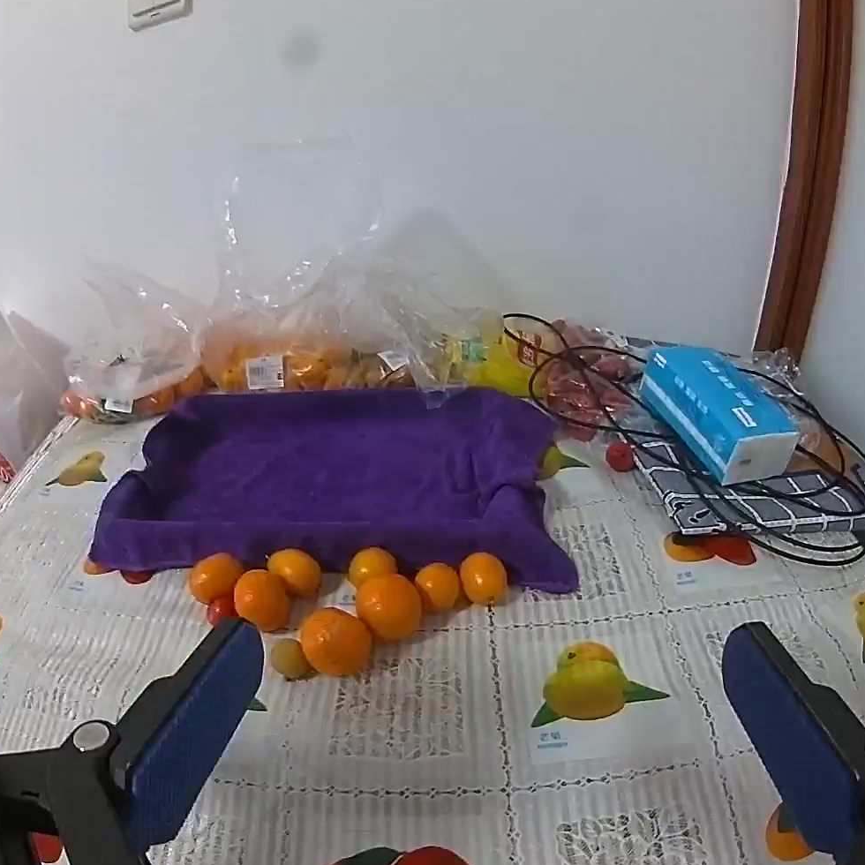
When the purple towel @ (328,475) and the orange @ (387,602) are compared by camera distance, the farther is the purple towel.
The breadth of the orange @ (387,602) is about 0.038 m.
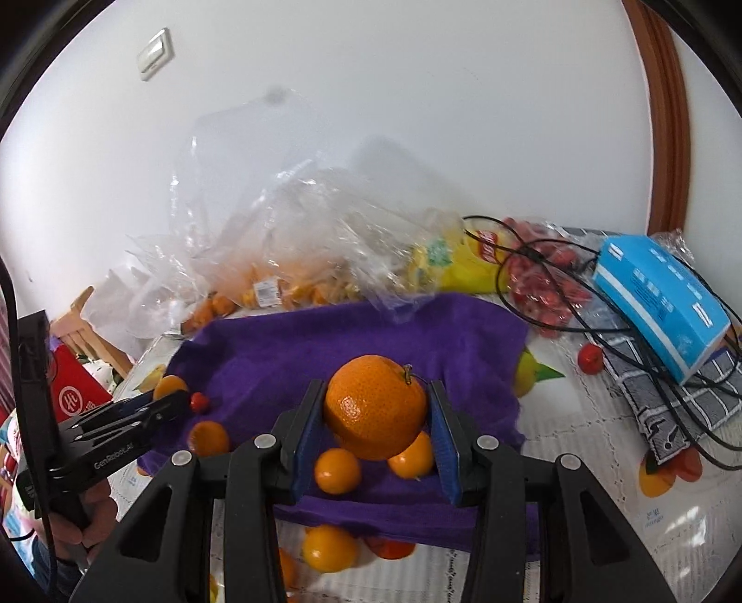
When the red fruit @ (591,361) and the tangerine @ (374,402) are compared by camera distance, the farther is the red fruit.
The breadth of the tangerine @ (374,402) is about 0.038 m.
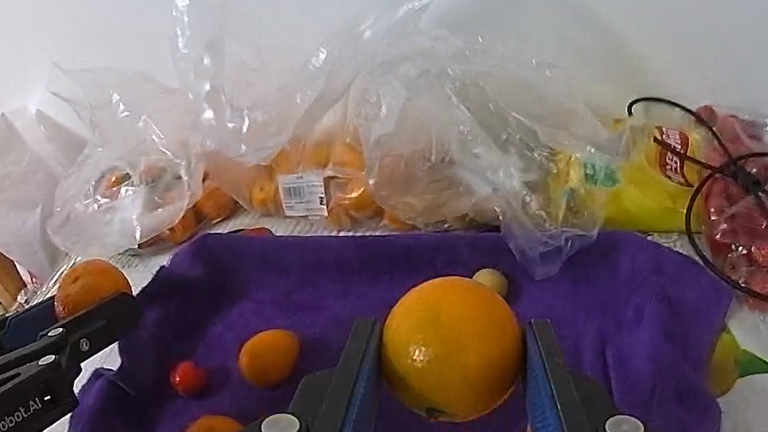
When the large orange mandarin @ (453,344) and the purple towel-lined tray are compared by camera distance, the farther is the purple towel-lined tray.
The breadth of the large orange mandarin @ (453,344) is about 0.032 m.
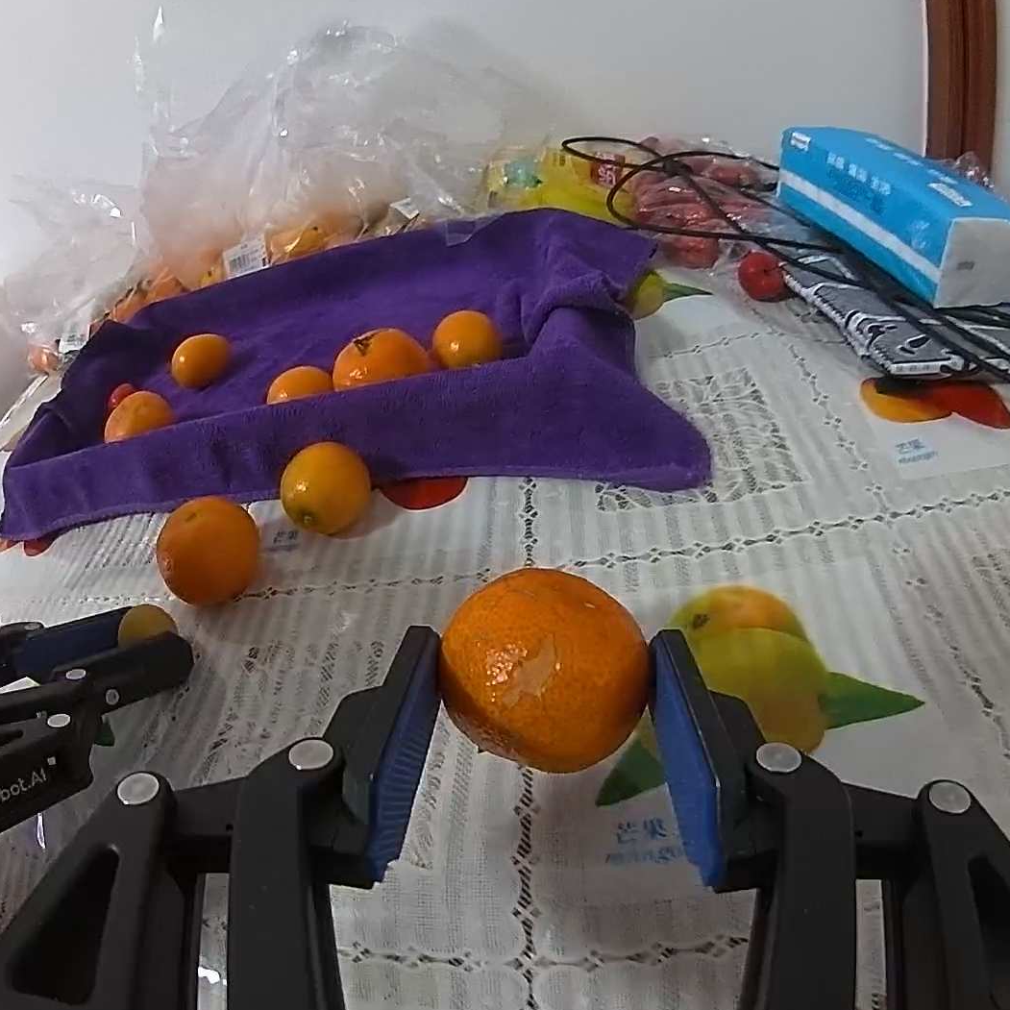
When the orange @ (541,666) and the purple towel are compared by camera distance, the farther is the purple towel.
